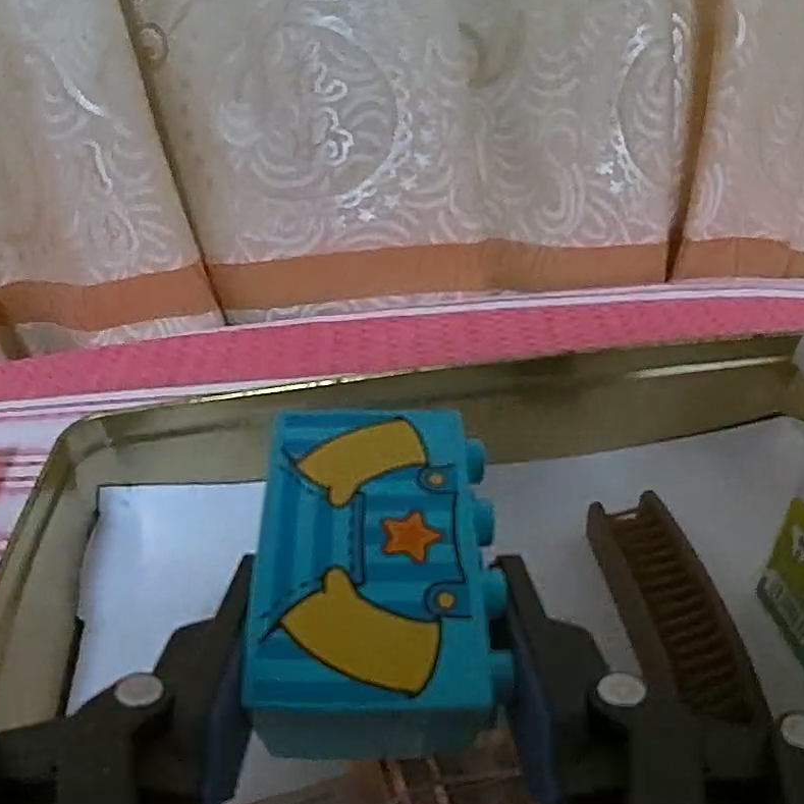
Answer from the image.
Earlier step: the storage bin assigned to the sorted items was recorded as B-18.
Tell me how far into the scene the item at (679, 603) sits, measured from the camera. Reply in plain English.
Answer: The estimated depth of the item at (679, 603) from the camera is 15.2 centimetres.
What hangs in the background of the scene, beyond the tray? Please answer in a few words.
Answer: A pale patterned curtain
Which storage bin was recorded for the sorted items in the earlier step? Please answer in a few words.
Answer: Bin B-18
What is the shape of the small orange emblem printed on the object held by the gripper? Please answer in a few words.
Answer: A five-pointed star
Depth-wise, which is further back, the turquoise toy brick at (368, 587) or the gold metal tray at (498, 380)? Reply in plain English.
Answer: In this photo, of the turquoise toy brick at (368, 587) and the gold metal tray at (498, 380), the more distant one is the gold metal tray.
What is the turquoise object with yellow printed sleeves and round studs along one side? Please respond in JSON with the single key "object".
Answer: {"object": "toy building brick"}
